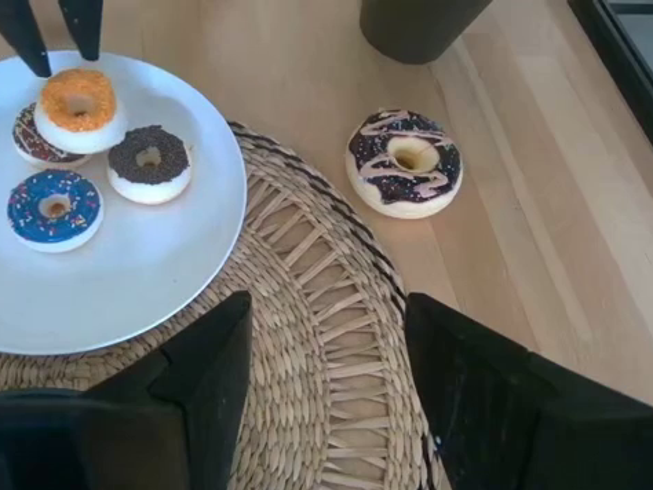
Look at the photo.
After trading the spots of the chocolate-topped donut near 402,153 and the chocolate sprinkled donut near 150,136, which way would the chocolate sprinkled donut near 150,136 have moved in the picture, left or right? Right.
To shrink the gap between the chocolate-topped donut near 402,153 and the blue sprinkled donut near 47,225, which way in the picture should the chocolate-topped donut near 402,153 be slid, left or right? Left.
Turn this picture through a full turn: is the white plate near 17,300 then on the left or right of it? Left.
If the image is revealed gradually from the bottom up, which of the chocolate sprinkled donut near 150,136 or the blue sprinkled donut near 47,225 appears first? The blue sprinkled donut.
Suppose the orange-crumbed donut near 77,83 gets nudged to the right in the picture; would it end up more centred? Yes.
